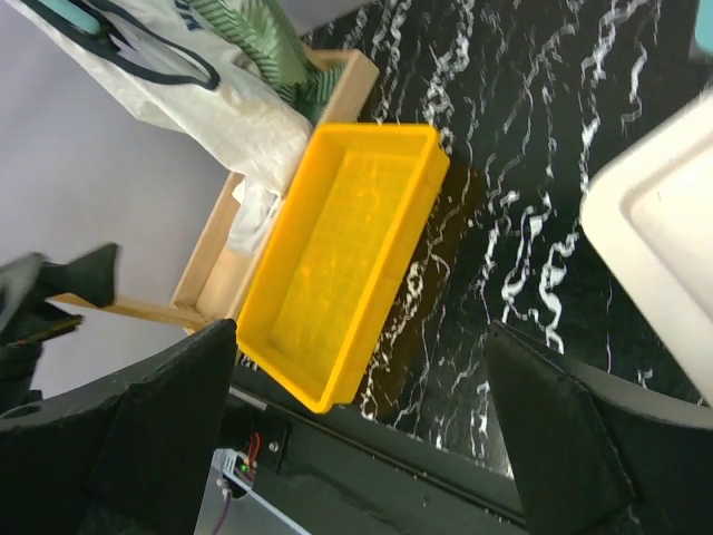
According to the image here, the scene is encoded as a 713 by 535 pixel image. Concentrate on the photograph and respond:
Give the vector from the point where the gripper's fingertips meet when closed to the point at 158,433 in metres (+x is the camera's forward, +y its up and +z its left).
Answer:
(-0.056, -0.015, 0.042)

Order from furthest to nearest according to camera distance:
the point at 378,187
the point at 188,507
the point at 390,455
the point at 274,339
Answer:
the point at 274,339 > the point at 378,187 > the point at 390,455 > the point at 188,507

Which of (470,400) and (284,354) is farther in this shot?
(284,354)

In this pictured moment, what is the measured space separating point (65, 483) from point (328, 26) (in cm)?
98.6

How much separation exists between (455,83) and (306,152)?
0.243 metres

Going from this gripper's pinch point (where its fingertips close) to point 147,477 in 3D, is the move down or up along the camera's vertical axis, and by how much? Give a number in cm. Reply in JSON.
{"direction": "down", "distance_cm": 2.3}

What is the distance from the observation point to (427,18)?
0.684 metres

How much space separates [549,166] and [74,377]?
85.4 centimetres

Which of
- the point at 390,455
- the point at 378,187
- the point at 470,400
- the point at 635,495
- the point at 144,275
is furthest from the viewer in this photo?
the point at 144,275

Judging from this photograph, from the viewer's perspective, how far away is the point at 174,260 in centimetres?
90.1

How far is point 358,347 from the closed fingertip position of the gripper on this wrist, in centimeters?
38.6

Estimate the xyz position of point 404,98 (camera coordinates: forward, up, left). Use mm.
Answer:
(666, 266, -67)

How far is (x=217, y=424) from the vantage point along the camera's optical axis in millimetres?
132

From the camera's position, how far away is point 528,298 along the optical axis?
1.475 feet

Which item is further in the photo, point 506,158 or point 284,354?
point 284,354

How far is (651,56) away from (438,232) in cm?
28.2

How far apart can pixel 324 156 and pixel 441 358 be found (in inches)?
14.92

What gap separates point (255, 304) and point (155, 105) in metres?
0.329

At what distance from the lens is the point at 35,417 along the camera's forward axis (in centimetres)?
7.0

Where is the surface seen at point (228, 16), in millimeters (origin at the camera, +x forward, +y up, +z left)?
(608, 360, 186)

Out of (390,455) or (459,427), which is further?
(390,455)

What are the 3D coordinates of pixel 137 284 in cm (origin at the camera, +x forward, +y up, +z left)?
(85.5, -2.5, 44.1)

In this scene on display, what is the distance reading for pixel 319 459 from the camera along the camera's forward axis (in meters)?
0.574

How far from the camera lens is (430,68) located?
0.647 m

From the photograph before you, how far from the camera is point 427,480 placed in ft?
1.536

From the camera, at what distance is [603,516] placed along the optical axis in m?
0.076

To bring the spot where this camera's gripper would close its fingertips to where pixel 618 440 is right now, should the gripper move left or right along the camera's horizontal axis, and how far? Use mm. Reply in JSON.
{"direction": "right", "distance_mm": 43}
